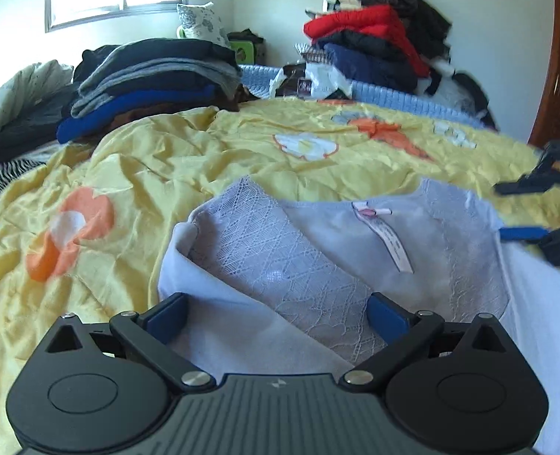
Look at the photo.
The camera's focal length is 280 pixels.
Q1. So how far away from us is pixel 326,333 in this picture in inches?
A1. 4.9 in.

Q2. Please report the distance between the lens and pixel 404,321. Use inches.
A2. 3.7 in.

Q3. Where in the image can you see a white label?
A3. 388,239

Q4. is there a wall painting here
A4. No.

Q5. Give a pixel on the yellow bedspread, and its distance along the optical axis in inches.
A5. 140,176, 7.9 in

